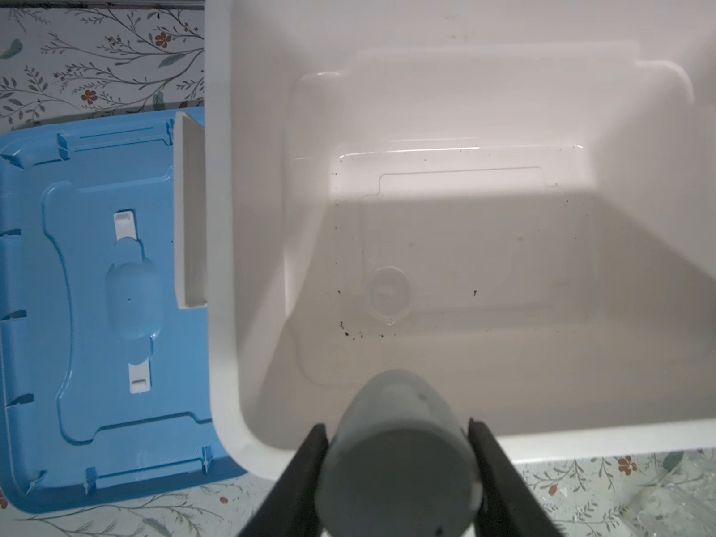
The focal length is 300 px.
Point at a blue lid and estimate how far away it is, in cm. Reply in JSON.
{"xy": [99, 353], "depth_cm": 29.0}
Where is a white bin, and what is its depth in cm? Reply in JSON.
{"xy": [538, 181], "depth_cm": 31.7}
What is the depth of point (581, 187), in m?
0.32
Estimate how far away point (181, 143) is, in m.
0.15
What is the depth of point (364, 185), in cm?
31.0
